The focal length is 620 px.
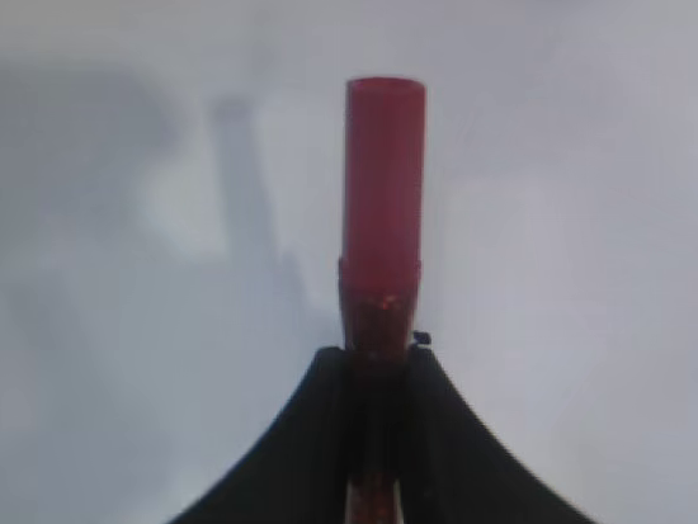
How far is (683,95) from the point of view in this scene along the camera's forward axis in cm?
20.5

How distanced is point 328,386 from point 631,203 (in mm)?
147

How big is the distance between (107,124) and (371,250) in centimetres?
13.9

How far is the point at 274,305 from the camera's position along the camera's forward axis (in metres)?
0.20

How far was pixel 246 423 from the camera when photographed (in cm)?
20.3

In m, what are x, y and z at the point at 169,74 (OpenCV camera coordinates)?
(-0.058, -0.061, 0.202)

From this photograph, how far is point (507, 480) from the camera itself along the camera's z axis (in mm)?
77

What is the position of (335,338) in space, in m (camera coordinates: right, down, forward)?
(-0.004, 0.025, 0.204)

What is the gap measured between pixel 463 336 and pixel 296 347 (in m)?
0.05

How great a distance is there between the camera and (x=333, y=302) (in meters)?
0.20

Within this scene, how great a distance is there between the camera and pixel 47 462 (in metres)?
0.20

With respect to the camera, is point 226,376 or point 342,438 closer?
point 342,438

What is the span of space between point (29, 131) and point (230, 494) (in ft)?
0.56

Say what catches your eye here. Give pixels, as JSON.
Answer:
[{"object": "glue", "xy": [385, 173]}]

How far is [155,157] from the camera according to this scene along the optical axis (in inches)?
7.96

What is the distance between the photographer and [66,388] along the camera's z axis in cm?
20.2

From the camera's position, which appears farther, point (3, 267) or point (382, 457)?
point (3, 267)
